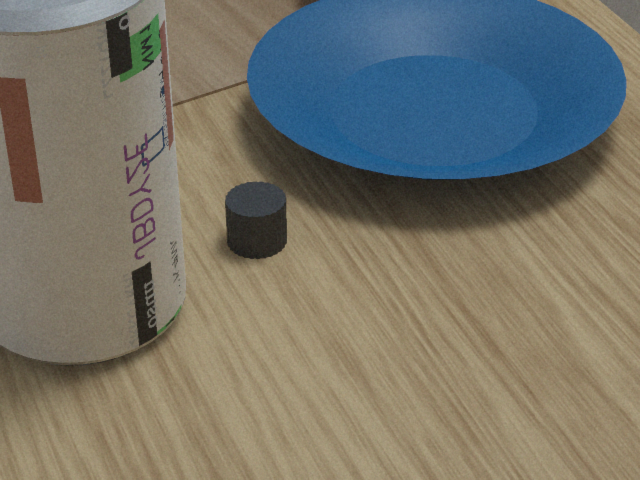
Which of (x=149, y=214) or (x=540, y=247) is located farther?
(x=540, y=247)

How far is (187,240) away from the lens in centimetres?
50.4

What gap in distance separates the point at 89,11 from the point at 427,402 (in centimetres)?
15.2

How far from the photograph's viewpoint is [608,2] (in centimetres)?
125.0

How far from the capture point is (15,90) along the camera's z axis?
0.39m

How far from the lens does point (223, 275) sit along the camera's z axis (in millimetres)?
489

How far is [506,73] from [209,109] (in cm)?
11.7

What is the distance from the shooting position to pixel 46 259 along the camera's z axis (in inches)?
16.69

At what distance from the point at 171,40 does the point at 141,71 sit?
209mm

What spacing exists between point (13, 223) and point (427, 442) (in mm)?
133

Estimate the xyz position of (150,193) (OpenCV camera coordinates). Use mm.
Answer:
(-49, -13, 428)

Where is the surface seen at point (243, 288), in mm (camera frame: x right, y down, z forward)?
(-25, 16, 483)

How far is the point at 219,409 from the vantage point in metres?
0.44

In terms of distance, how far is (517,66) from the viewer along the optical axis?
0.58 m

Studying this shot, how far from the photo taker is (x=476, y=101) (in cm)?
56.6

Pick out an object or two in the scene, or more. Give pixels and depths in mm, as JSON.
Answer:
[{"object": "cap", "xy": [256, 220], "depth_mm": 486}]

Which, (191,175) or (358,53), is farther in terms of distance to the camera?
(358,53)

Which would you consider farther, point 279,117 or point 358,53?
point 358,53
